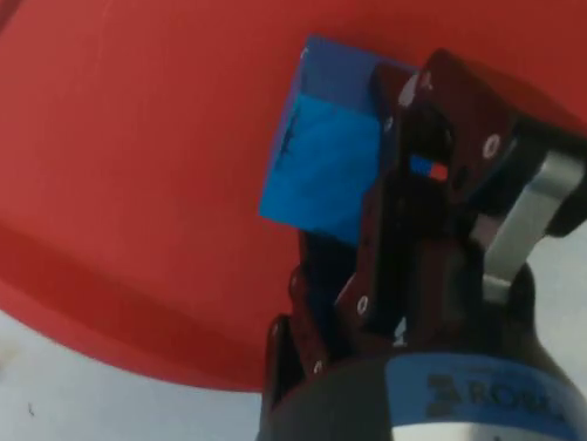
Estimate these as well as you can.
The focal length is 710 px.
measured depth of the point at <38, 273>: 35 cm
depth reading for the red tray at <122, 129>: 31 cm
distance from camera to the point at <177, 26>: 28 cm
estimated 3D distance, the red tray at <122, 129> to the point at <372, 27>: 11 cm
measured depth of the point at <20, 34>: 28 cm
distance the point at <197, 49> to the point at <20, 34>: 7 cm
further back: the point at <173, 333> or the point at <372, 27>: the point at <173, 333>
